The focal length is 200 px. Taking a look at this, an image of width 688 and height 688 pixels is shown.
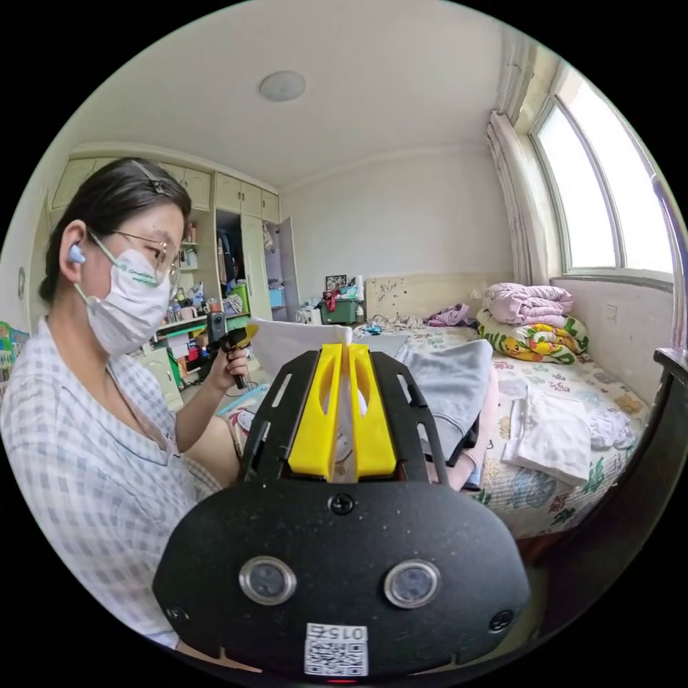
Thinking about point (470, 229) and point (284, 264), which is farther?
point (284, 264)

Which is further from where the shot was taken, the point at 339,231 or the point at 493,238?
the point at 339,231

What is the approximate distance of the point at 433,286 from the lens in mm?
3423

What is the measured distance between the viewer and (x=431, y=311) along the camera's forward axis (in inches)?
139.21

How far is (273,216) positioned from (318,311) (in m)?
2.68

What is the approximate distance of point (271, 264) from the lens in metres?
4.43

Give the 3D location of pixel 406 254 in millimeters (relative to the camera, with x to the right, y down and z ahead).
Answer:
(1298, -1852, 3512)

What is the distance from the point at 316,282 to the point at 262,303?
1.27m

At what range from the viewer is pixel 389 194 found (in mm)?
3269

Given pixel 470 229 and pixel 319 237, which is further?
pixel 319 237

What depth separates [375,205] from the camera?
3.45 meters

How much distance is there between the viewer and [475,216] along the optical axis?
2.75 metres

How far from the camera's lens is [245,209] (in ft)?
10.99

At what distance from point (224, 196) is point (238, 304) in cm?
221.1

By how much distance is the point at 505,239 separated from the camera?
262.8 centimetres

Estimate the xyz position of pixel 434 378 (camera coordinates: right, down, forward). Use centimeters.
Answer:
(36.4, 10.0, 71.8)

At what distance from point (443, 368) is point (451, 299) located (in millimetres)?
3256

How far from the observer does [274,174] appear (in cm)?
342.0

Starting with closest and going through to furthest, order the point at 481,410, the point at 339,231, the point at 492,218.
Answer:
the point at 481,410, the point at 492,218, the point at 339,231

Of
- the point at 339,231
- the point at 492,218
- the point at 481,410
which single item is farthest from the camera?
the point at 339,231

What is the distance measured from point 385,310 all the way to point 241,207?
365.4 centimetres

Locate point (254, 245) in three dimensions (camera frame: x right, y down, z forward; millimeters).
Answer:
(-1787, -2251, 3756)

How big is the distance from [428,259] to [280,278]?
3.35 meters
